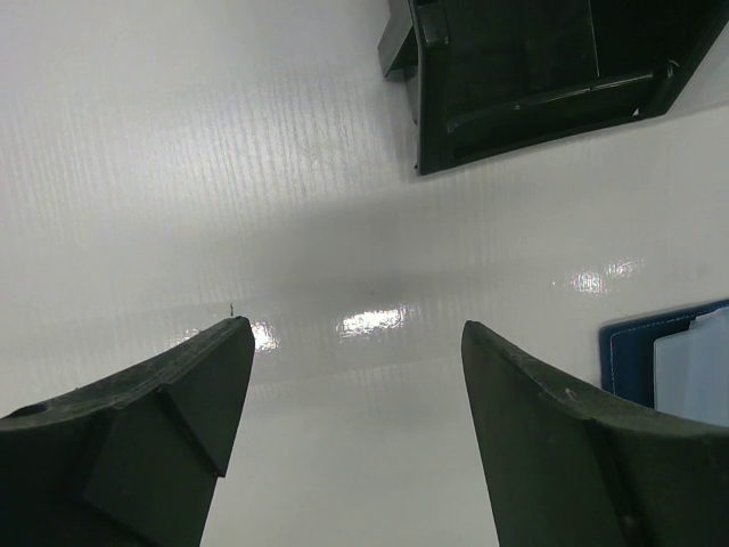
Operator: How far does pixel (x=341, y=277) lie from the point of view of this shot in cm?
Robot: Approximately 23.2 centimetres.
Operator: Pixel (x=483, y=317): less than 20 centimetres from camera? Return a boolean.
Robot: false
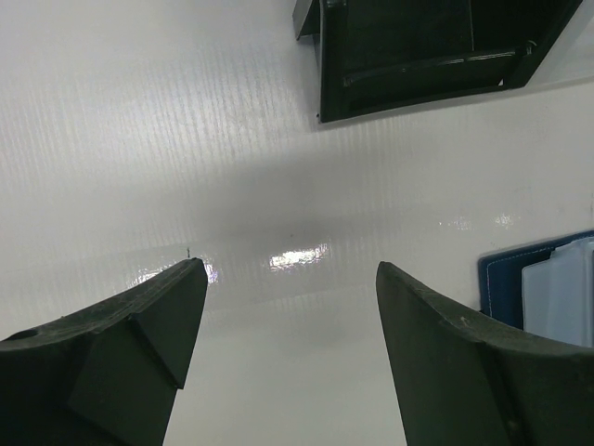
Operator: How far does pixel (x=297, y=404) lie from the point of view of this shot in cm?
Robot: Approximately 25.6 centimetres.
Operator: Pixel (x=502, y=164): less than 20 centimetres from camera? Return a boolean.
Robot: false
